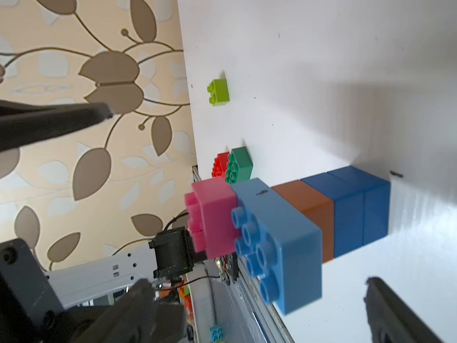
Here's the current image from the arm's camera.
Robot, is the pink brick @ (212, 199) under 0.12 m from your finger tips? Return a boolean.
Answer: true
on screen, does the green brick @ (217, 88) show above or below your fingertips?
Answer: above
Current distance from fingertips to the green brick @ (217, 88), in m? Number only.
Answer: 0.288
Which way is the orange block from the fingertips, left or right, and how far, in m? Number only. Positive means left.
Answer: -0.023
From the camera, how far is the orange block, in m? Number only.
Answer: 0.125
